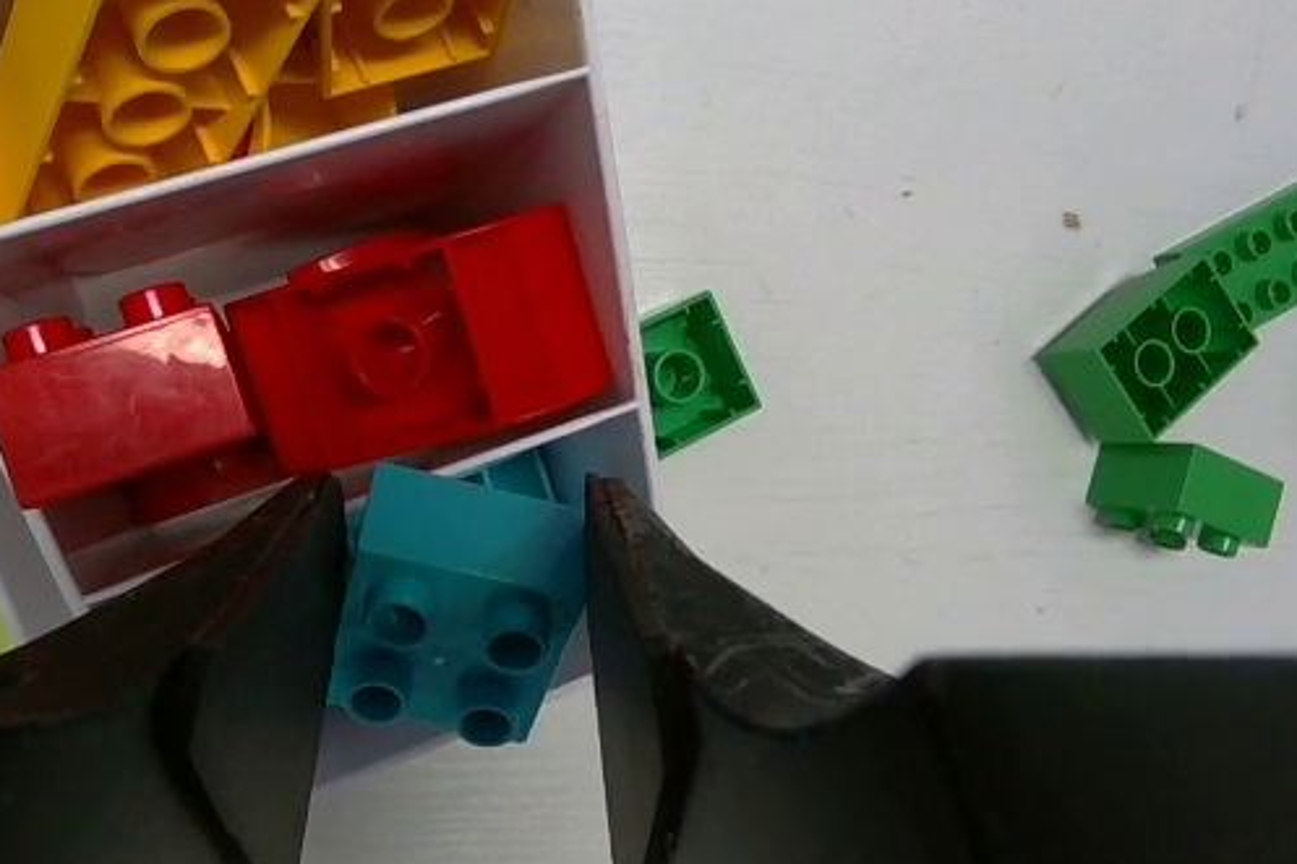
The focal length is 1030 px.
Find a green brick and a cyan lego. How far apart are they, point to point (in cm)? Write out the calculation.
Green brick: at (1165, 492), depth ≈ 27.4 cm
Cyan lego: at (463, 596), depth ≈ 14.1 cm
Gap across the image ≈ 18.5 cm
Depth gap = 27.4 - 14.1 = 13.3 cm
Total distance = √(gap across the image² + depth gap²) = √(18.5² + 13.3²) = 22.8 cm
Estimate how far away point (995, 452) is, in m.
0.291
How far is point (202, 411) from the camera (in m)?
0.137
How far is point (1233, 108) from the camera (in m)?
0.317
